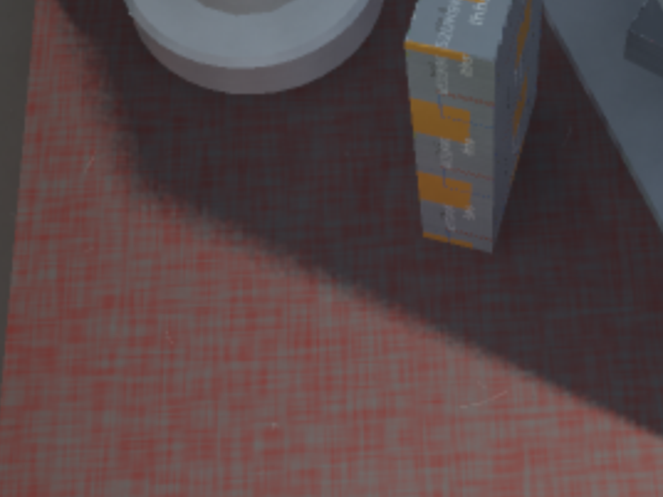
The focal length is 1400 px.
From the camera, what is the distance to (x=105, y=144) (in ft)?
2.464

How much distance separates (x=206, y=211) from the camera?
73.0 centimetres

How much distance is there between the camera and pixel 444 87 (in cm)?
56.4

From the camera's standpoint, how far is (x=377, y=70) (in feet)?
2.472

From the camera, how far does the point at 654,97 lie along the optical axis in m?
0.718

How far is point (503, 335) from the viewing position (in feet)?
2.252

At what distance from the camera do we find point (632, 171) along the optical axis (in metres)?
0.709
